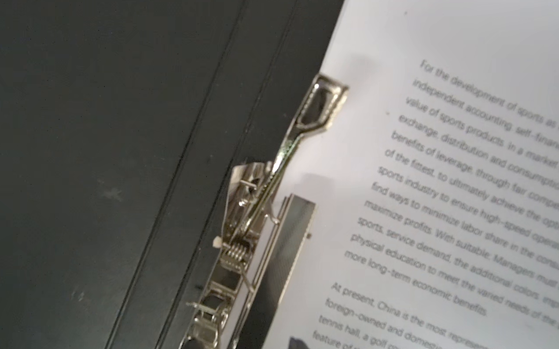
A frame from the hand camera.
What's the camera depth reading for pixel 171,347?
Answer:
Estimated at 11.7 cm.
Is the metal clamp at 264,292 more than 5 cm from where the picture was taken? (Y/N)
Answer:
Y
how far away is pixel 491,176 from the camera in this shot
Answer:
Depth: 12.7 cm.
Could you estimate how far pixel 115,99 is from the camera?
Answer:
Close to 11.3 cm.
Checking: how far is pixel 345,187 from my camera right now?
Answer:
Looks like 12.1 cm.
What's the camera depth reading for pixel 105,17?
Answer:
Depth: 11.3 cm.
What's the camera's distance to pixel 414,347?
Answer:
Estimated at 12.4 cm.
